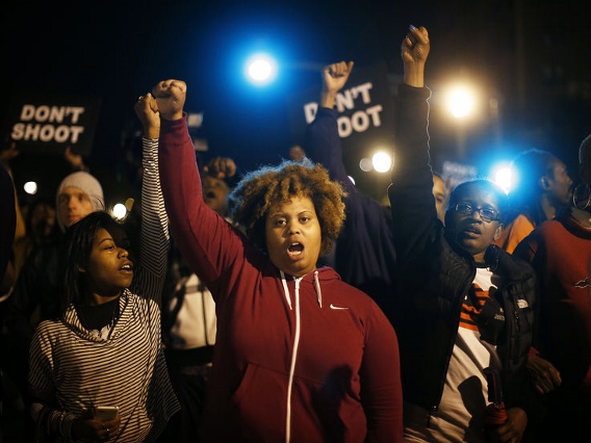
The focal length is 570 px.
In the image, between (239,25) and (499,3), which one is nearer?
(239,25)

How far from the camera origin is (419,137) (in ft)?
10.1

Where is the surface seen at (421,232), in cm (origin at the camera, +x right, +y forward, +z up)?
(69, 309, -6)

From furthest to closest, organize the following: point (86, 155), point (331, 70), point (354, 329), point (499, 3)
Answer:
point (499, 3)
point (86, 155)
point (331, 70)
point (354, 329)

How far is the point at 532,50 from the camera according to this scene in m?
25.5

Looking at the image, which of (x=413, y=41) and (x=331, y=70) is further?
(x=331, y=70)

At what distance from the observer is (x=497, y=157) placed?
1278 centimetres

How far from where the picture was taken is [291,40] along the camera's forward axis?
12.2 metres

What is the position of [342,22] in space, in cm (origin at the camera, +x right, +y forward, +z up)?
(100, 1199, 422)

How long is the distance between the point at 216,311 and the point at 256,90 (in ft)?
26.6

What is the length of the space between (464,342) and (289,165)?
130 centimetres

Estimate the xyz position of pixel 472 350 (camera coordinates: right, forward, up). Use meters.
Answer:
(0.92, 2.93, -0.67)

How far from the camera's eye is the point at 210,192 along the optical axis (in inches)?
182

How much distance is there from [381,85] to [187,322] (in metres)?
3.94

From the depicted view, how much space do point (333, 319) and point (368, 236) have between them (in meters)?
1.15

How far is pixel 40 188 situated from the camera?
665 centimetres

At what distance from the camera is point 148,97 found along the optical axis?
8.73ft

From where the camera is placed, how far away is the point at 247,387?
2.41m

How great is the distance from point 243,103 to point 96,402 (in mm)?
10153

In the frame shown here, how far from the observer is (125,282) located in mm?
2920

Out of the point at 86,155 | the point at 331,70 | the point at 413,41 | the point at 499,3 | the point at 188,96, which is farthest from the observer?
the point at 499,3

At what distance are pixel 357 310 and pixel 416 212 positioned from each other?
0.73 m

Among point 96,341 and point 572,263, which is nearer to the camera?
point 96,341
